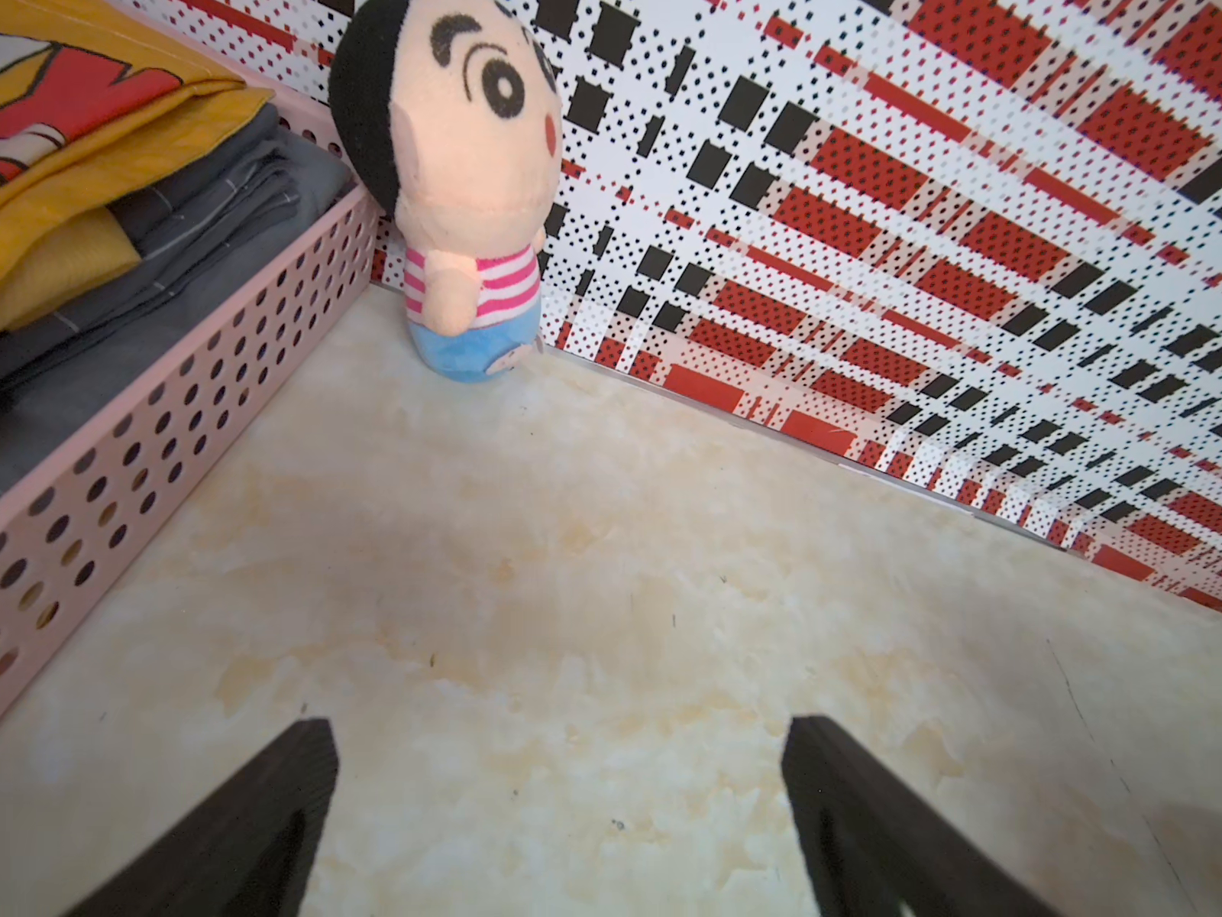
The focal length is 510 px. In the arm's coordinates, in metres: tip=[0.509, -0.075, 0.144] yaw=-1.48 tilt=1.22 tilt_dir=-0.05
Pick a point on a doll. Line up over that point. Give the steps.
Doll: pixel (441, 90)
Spot straight below the gripper: (429, 838)
Error right in the picture ~ -0.056 m (as if seen from straight overhead; perspective puts the point's pixel right of the landing spot)
Error up in the picture ~ 0.207 m
Picture right, in the arm's axes = (cos(yaw), sin(yaw)) = (cos(-1.48), sin(-1.48)) = (0.091, -0.996)
Picture up, in the arm's axes = (-sin(yaw), cos(yaw)) = (0.996, 0.091)
Move = error right * picture right + error up * picture up = -0.056 * (0.091, -0.996) + 0.207 * (0.996, 0.091) = (0.201, 0.075) m
Target = tip + move = (0.509, -0.075) + (0.201, 0.075) = (0.710, 0.000) m
Length of the move = sqrt(0.201**2 + 0.075**2) = 0.215 m
Lined up already (within 0.02 m)? 0.215 >= 0.02, so no
